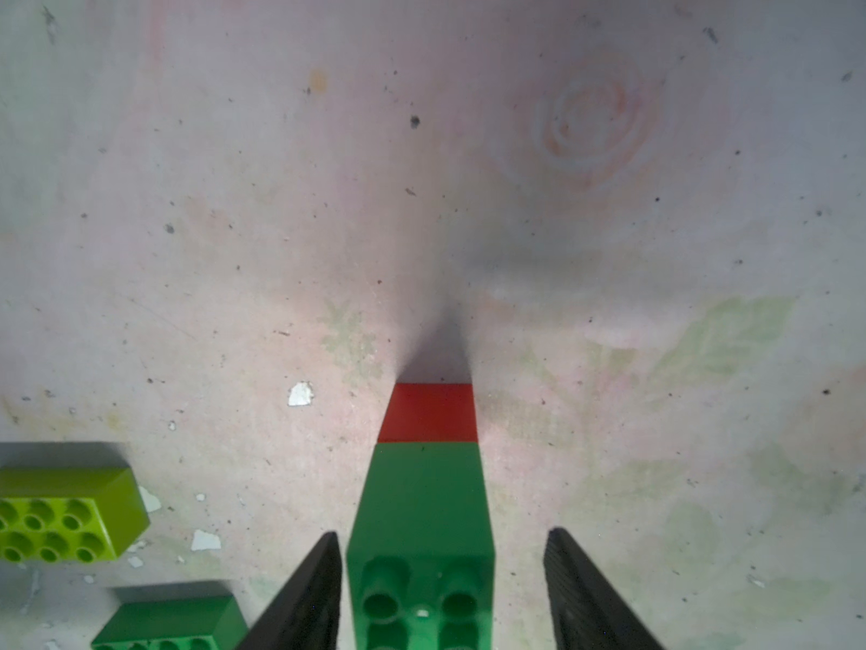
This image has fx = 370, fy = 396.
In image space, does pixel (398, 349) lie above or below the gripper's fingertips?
Above.
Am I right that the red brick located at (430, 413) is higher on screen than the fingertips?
Yes.
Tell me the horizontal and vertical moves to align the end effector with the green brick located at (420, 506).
0.004 meters left / 0.015 meters up.
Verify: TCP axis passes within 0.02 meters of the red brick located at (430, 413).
Yes.
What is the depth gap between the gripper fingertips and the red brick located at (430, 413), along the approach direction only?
0.040 meters.
